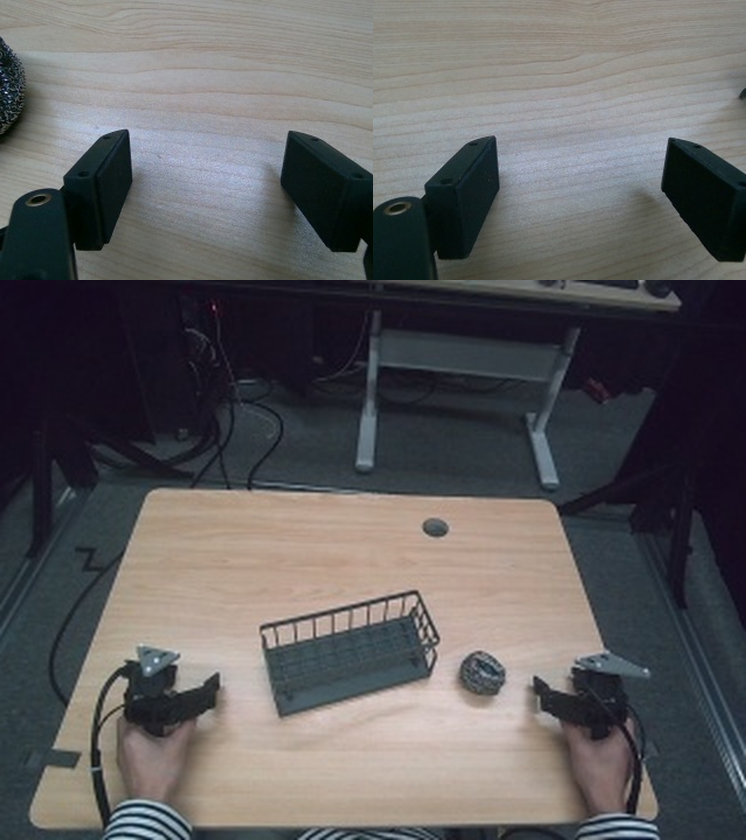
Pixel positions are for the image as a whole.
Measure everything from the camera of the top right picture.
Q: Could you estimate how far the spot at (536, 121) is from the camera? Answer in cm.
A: 12.2 centimetres
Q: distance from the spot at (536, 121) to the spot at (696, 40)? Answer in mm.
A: 122 millimetres
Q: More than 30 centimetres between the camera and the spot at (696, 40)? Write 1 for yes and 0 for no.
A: 0
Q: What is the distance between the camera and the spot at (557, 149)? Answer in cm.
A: 11.6 centimetres
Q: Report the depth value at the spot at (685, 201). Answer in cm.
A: 8.1 centimetres
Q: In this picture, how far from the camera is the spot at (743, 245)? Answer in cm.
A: 6.6 centimetres
